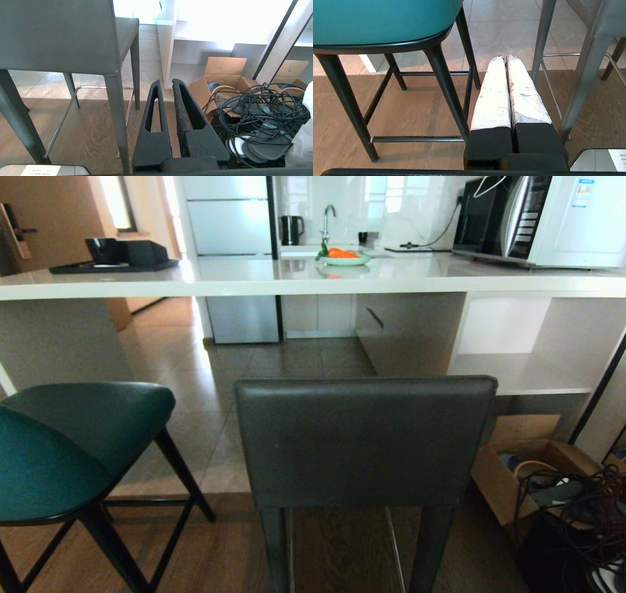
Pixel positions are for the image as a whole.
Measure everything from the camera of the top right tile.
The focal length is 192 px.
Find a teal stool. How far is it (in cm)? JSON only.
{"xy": [372, 2], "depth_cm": 29.8}
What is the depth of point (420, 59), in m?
1.20
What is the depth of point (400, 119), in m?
0.88
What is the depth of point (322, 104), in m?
0.96
